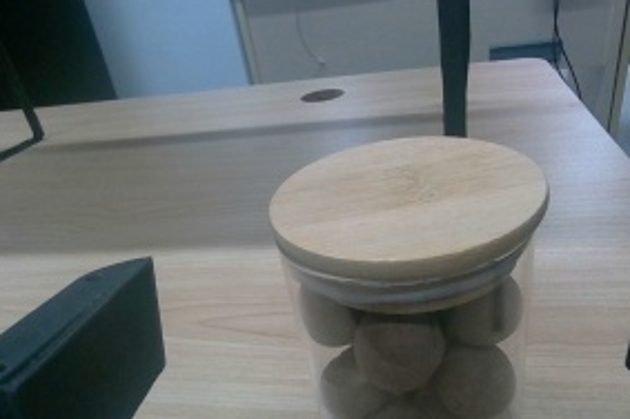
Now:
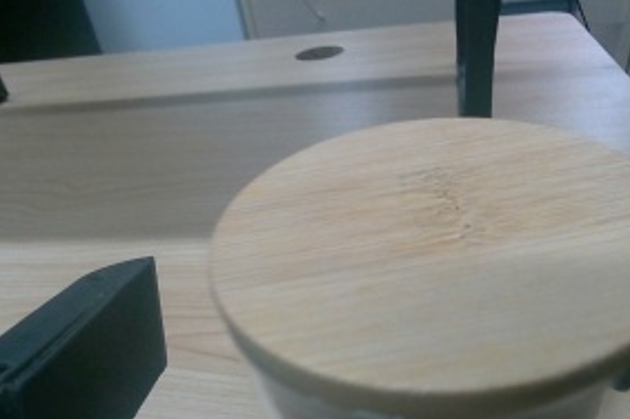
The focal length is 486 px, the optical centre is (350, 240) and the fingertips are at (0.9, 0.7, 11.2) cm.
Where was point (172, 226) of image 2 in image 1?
[203, 238]
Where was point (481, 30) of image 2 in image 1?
[454, 62]
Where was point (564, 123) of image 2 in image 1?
[533, 146]
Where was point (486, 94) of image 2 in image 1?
[461, 124]
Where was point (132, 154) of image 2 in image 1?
[161, 181]
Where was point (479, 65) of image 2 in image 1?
[455, 100]
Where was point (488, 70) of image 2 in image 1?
[462, 103]
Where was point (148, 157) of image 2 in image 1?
[175, 183]
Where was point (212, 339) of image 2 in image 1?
[244, 320]
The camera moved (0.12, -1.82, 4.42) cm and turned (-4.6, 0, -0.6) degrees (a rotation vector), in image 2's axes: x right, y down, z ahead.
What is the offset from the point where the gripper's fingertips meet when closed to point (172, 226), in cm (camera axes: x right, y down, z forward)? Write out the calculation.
Match in image 1: (203, 238)
Lens distortion: small
Corrected for the turn = (203, 238) rotated by (4.6, 0, 0.6) degrees = (203, 197)
Disparity in x = 203 - 172 = 31 px
Pixels from centre = 203 - 350 = -147 px
Depth = (focal length * move right - pixels from centre * move ahead) / disparity = (486 * 0.12 - (-147) * 4.42) / 31 = (58.32 - (-649.74)) / 31 = 708.06 / 31 = 22.8 cm
Right of the camera = (x - centre x) * depth / focal length = (172 - 350) * 22.8 / 486 = -8.4 cm
Down from the camera = (y - centre y) * depth / focal length = (226 - 240) * 22.8 / 486 = -0.7 cm
From the fingertips = (right, down, depth) - fingertips = (-8.4, -0.7, 22.8) - (0.9, 0.7, 11.2) = (-9.3, -1.4, 11.6) cm
Between the fingers? no
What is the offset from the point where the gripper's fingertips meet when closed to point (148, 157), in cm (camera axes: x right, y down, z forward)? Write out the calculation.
Match in image 1: (175, 183)
Lens distortion: small
Corrected for the turn = (175, 183) rotated by (4.6, 0, 0.6) degrees = (174, 141)
Disparity in x = 174 - 148 = 26 px
Pixels from centre = 174 - 350 = -176 px
Depth = (focal length * move right - pixels from centre * move ahead) / disparity = (486 * 0.12 - (-176) * 4.42) / 26 = (58.32 - (-777.92)) / 26 = 836.24 / 26 = 32.2 cm
Right of the camera = (x - centre x) * depth / focal length = (148 - 350) * 32.2 / 486 = -13.4 cm
Down from the camera = (y - centre y) * depth / focal length = (157 - 240) * 32.2 / 486 = -5.5 cm
From the fingertips = (right, down, depth) - fingertips = (-13.4, -5.5, 32.2) - (0.9, 0.7, 11.2) = (-14.3, -6.2, 21.0) cm
Between the fingers? no
